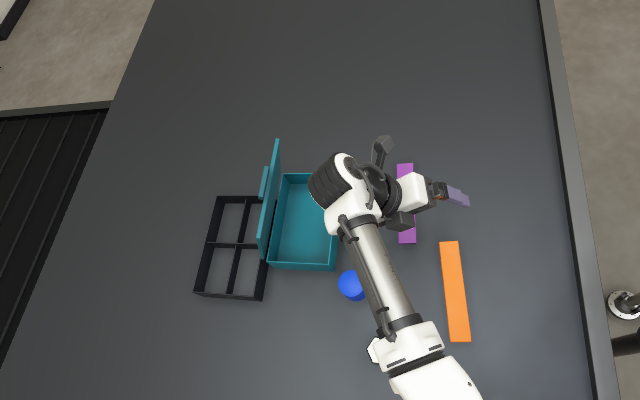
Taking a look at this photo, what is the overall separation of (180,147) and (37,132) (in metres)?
2.098

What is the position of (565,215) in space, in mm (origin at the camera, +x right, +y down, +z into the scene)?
(446, 28, 707)

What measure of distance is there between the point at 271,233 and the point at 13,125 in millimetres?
2744

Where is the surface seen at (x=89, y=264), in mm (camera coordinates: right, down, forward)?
(-564, 158, 953)

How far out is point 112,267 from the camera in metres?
0.931

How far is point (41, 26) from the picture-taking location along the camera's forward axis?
3.142 m

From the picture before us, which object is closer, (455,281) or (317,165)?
(455,281)

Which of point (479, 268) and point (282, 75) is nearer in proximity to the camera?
point (479, 268)

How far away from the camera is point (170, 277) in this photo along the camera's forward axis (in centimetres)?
87.6

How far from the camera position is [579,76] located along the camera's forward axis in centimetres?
169.3

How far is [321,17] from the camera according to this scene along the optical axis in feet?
3.630

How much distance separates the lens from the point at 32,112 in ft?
8.369

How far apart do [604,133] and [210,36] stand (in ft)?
5.048

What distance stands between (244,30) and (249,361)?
929mm

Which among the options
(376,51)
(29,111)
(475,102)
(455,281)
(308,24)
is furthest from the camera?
(29,111)

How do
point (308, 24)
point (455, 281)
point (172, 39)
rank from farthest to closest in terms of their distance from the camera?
point (172, 39) > point (308, 24) > point (455, 281)

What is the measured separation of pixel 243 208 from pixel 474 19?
725mm

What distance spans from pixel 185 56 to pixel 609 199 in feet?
5.168

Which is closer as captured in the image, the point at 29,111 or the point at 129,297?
the point at 129,297

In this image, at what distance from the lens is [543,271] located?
67.8 cm

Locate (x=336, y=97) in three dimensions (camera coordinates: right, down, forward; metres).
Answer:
(0.041, -0.255, 0.968)

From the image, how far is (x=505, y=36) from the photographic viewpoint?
2.983 ft

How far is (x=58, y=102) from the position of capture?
2.640m
